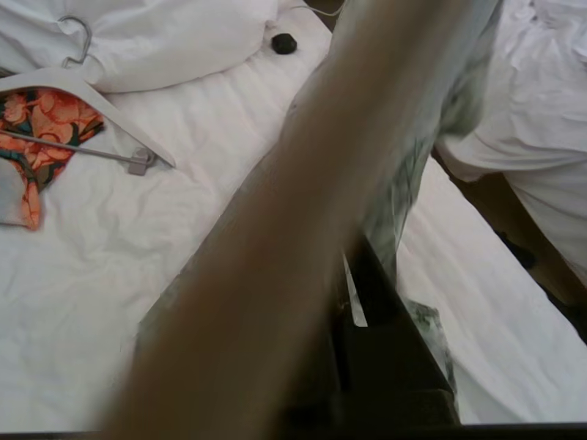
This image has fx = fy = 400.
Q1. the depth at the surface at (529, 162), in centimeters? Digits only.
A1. 105.6

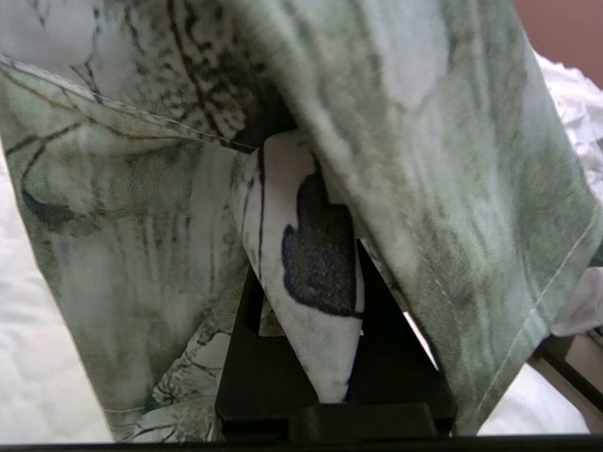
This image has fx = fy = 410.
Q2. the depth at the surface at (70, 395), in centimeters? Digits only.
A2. 38.6

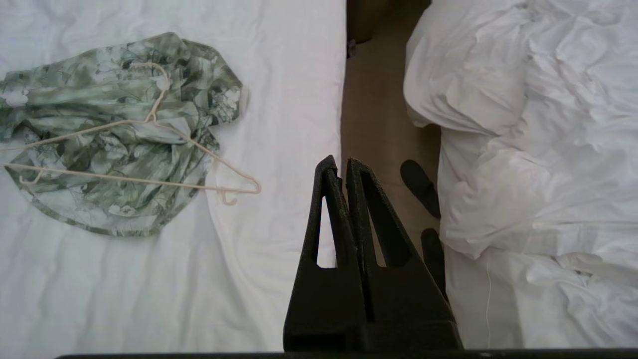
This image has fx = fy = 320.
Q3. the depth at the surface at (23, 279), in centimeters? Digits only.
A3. 45.8

